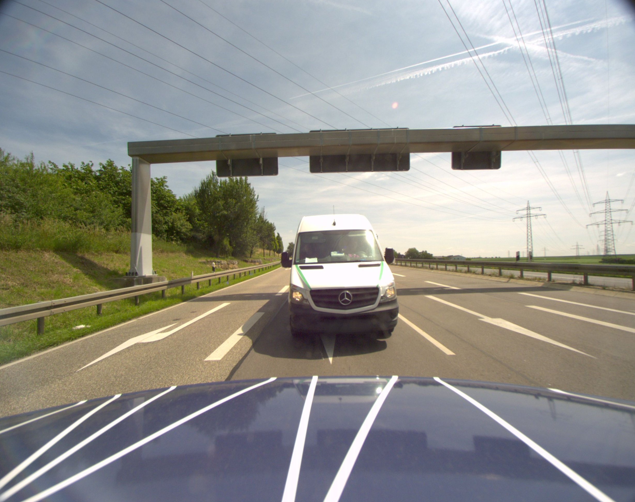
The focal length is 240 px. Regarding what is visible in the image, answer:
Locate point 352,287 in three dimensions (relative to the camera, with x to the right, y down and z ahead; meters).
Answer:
(0.56, 0.59, 3.80)

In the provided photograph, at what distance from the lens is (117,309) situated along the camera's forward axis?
808cm

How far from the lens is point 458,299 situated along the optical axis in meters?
8.00

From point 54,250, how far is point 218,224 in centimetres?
1339

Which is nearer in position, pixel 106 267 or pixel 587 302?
pixel 587 302

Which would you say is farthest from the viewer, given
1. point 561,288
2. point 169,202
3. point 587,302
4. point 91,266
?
point 169,202

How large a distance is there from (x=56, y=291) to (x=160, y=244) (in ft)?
33.6

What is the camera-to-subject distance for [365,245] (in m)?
5.83

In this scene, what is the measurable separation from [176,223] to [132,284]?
10.6 meters

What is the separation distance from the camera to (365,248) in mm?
5778

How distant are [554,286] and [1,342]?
1672 centimetres

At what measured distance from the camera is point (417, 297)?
28.5ft

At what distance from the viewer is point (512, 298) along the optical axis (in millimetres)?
7879

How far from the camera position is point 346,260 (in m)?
5.46

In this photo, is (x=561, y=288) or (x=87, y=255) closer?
(x=561, y=288)

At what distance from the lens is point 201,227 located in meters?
24.4

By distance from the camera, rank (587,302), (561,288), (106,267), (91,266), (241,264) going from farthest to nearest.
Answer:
(241,264), (106,267), (91,266), (561,288), (587,302)

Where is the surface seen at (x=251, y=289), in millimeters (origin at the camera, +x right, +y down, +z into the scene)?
(-3501, 2057, 12489)

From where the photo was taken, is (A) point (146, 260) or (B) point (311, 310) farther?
(A) point (146, 260)

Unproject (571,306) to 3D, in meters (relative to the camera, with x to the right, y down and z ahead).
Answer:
(7.16, 1.57, 6.66)

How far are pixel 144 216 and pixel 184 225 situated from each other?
8833mm

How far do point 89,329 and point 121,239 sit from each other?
8.85 meters

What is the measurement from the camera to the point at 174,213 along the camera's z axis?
780 inches
